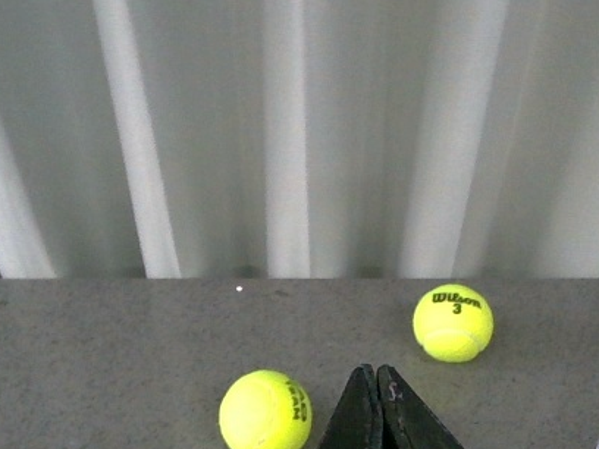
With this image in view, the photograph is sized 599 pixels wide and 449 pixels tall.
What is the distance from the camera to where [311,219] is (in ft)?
1.937

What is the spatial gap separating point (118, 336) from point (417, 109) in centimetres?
35.3

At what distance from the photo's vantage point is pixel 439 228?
23.77 inches

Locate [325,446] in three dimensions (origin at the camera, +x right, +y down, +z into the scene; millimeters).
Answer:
(3, 29, 76)

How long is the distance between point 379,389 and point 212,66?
482mm

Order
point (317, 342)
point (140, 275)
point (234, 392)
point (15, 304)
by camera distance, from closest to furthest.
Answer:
point (234, 392)
point (317, 342)
point (15, 304)
point (140, 275)

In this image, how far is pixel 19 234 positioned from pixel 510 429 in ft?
1.629

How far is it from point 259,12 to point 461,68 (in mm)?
182

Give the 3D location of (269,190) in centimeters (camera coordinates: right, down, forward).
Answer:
(-3.0, -3.3, 58.7)

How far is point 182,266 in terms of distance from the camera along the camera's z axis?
0.620m

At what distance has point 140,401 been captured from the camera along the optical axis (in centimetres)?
47.9

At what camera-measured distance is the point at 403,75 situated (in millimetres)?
539

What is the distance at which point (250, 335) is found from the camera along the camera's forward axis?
55.4 centimetres

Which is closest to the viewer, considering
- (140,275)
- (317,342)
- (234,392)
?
(234,392)

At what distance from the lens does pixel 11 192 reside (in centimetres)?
56.7

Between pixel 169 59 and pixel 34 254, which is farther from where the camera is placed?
pixel 34 254

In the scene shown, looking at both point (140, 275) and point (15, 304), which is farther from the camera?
point (140, 275)

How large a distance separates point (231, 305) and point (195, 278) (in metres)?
0.066

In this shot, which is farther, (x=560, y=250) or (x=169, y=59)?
(x=560, y=250)

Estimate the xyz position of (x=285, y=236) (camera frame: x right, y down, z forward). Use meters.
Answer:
(-0.014, 0.014, 0.609)

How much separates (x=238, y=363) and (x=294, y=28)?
0.954ft

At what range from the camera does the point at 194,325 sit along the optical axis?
56.6 centimetres

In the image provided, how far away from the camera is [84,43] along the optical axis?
52.3cm
